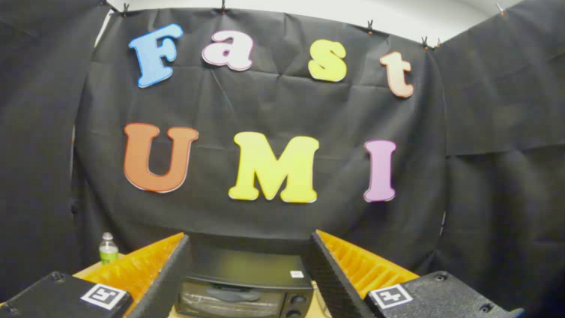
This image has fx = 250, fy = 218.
depth from camera for pixel 88,130 -> 78.9 cm
From the camera's viewpoint, is pixel 266,67 closer in than pixel 53,118? True or false? -> False
Estimate depth: pixel 178,97. -> 95.3 cm
What depth does the camera see pixel 184,81 at? -> 97.0 cm
